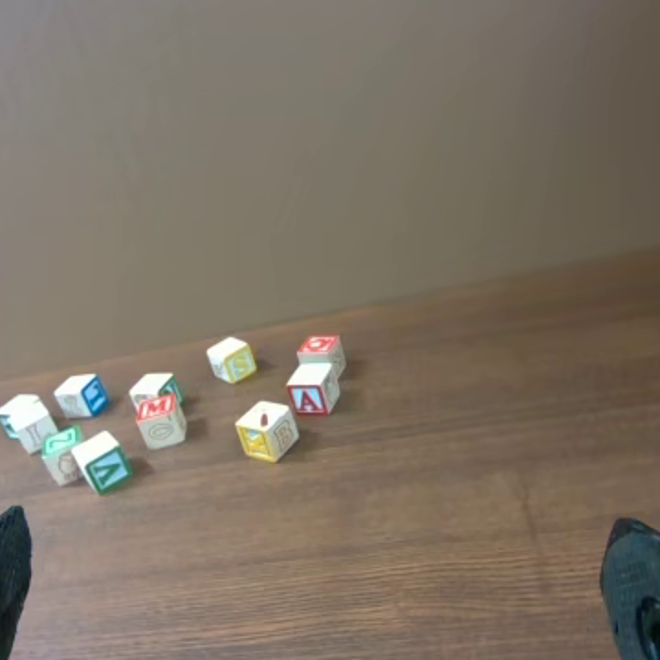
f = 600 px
| the football-marked cube at (x=105, y=466) lateral side vs the fingertips | Left |
| tool tip to the ball-marked cube at (x=312, y=385) along axis | 32.6 cm |
| the football-marked cube at (x=105, y=466) depth along approach from fingertips | 28.7 cm |
| the ball-marked cube at (x=312, y=385) lateral offset from the fingertips | 0.6 cm left |
